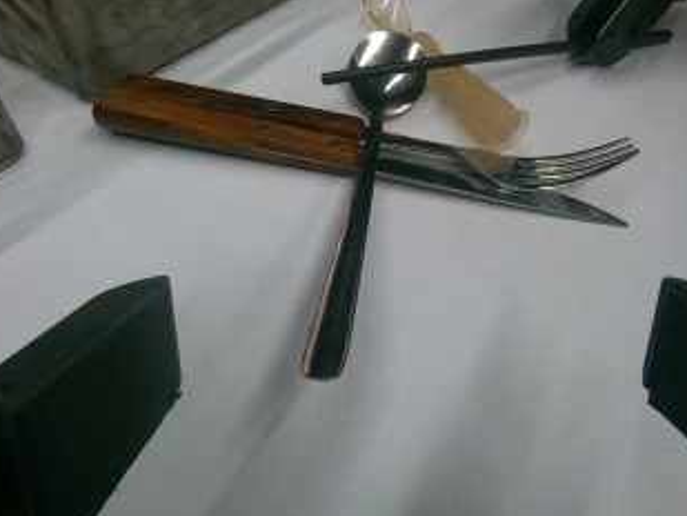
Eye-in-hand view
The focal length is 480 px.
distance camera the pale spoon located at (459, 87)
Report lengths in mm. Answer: 208 mm
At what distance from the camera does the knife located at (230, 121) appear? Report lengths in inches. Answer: 7 in
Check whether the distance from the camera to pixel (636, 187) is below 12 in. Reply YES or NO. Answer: YES
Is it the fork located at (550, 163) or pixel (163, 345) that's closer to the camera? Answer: pixel (163, 345)
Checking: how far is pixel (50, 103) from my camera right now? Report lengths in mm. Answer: 199 mm
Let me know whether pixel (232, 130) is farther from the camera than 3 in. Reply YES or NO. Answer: YES
